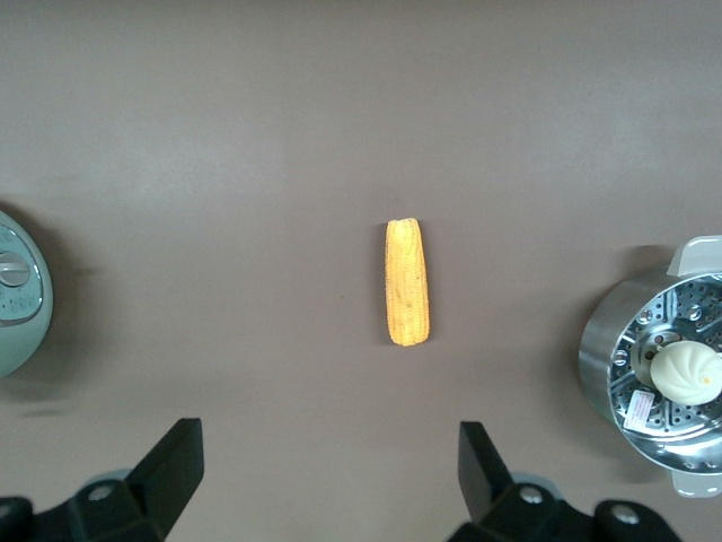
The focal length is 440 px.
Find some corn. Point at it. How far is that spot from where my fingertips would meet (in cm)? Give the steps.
Where the fingertips would meet: at (335, 431), depth ≈ 16.4 cm
Corn: at (407, 290), depth ≈ 51.9 cm
Ahead = object depth − fingertip depth = 51.9 − 16.4 = 35.5 cm
Right of the fingertips ≈ 6.3 cm
Down from the fingertips ≈ -3.8 cm
Total distance = √(ahead² + right² + down²) = √(35.5² + 6.3² + (-3.8)²) = 36.3 cm
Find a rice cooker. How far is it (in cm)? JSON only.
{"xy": [26, 288], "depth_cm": 50.9}
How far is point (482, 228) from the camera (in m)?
0.551
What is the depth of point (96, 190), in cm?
56.2
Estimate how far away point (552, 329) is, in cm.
56.5
